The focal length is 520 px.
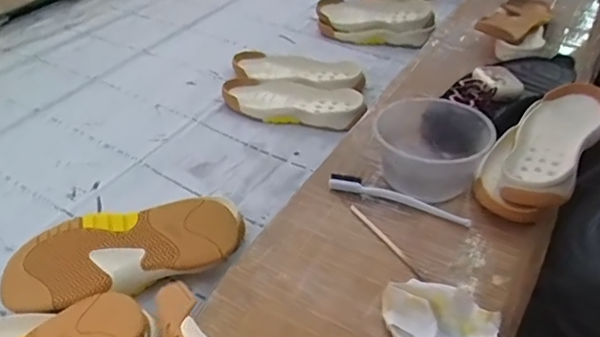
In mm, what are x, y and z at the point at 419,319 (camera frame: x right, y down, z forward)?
(110, 138, 480)

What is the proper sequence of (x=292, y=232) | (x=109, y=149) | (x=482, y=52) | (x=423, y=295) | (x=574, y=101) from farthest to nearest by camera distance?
(x=482, y=52) → (x=109, y=149) → (x=574, y=101) → (x=292, y=232) → (x=423, y=295)

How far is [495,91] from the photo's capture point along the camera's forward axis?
721mm

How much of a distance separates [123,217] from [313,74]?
1.627 feet

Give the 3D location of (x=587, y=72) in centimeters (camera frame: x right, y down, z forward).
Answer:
(46.8, -15.7, 85.4)

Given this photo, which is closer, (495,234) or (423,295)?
(423,295)

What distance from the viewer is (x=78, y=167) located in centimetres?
73.8

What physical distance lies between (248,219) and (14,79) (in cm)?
55.8

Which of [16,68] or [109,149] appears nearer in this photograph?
[109,149]

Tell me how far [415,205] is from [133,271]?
1.055 feet

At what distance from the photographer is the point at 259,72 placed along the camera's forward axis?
3.104 ft

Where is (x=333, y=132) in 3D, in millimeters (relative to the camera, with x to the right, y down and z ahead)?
(51, -55, 805)

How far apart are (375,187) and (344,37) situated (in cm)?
52.4

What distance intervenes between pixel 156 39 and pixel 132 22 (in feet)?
0.351

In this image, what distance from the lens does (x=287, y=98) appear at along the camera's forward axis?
2.800 feet

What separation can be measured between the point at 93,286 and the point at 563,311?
46.07 inches

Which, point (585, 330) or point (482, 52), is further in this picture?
point (585, 330)

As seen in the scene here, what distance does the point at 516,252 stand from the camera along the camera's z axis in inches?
22.13

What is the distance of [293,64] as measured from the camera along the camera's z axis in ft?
3.129

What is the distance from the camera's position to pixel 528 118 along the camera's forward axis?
68.4 cm

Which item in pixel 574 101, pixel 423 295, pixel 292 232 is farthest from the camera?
pixel 574 101

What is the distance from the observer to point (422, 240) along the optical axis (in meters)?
0.574

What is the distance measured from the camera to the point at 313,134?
799 mm
